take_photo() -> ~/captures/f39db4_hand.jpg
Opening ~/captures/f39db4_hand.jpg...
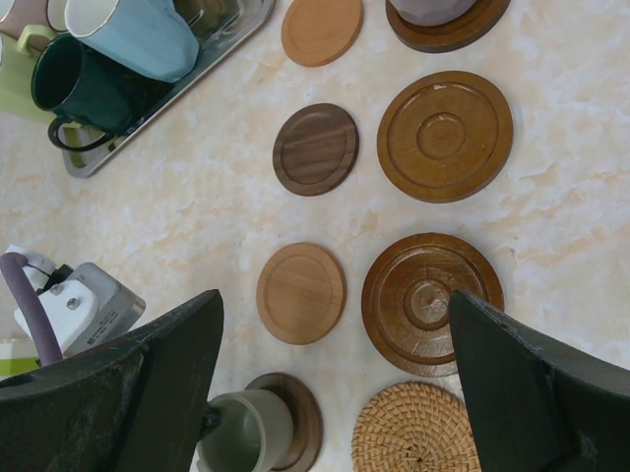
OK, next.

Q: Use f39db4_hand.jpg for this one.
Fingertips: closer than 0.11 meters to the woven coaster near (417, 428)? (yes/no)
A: No.
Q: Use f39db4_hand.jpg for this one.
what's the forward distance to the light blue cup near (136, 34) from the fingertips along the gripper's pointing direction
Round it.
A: About 0.34 meters.
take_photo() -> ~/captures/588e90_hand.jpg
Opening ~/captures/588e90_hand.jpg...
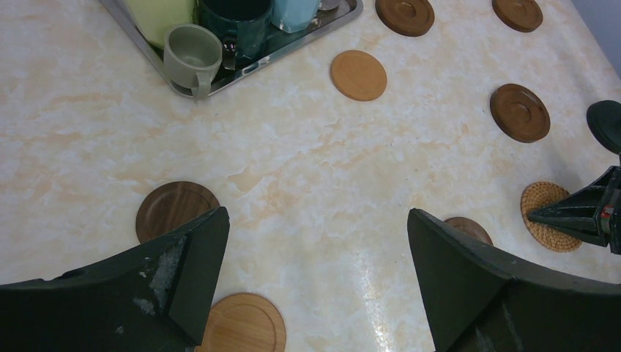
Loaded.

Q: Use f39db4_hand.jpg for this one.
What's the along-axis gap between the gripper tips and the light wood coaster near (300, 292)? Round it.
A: About 0.13 meters.
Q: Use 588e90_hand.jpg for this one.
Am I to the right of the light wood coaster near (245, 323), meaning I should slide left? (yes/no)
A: Yes.
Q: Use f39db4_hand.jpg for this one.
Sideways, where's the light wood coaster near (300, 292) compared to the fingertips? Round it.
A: Left 0.04 meters.
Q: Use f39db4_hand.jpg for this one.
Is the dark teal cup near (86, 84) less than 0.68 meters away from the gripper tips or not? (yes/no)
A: Yes.
